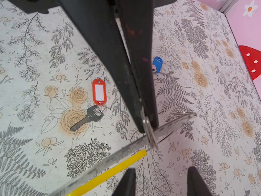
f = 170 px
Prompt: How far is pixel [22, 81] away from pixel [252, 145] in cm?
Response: Best guess: 49.5 cm.

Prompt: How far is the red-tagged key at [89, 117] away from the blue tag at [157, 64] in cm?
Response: Best guess: 18.8 cm.

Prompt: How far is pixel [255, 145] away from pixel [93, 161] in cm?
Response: Best guess: 38.8 cm.

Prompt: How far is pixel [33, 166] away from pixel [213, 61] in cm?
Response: Best guess: 47.3 cm.

